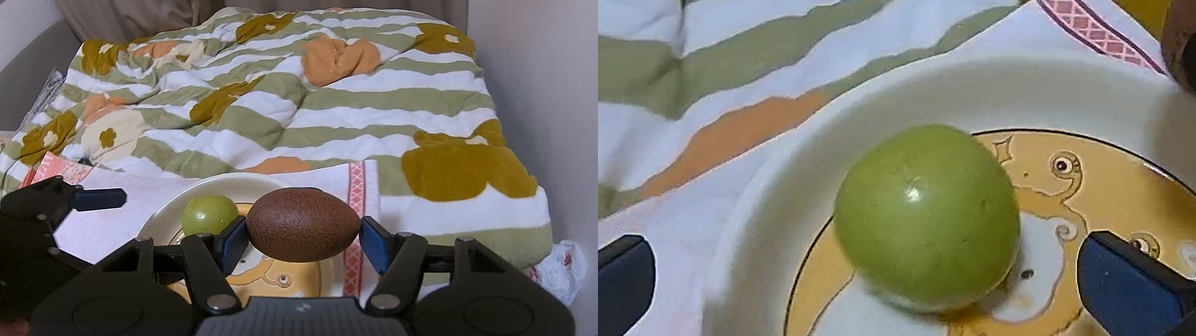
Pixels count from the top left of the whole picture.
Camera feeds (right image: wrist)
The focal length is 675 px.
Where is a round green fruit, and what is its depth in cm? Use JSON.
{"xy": [929, 215], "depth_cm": 18.3}
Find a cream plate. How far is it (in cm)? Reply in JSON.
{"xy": [774, 199], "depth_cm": 20.8}
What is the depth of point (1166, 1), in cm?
44.1
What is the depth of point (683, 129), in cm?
50.4
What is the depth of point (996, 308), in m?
0.207
